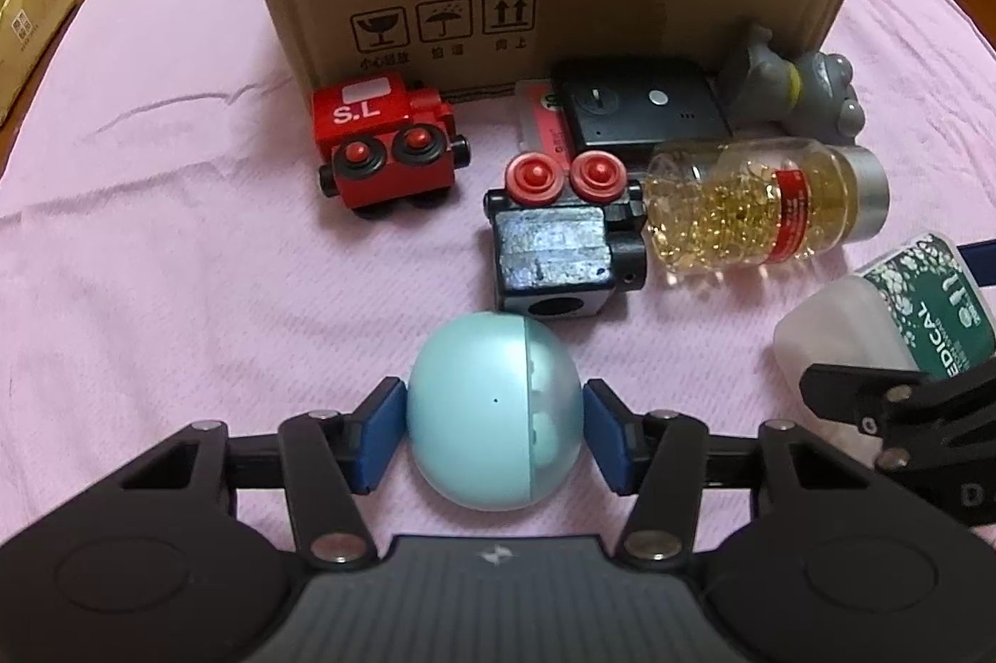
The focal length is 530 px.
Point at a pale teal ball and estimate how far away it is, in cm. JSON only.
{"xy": [481, 413], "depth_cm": 13.3}
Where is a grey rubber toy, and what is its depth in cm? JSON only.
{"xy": [797, 89], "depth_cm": 19.1}
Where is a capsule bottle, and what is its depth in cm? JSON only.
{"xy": [760, 205], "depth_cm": 15.2}
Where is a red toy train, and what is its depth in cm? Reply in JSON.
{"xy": [380, 147], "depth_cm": 17.2}
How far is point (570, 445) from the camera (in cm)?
13.7
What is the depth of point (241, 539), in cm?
5.6
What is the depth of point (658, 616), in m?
0.047
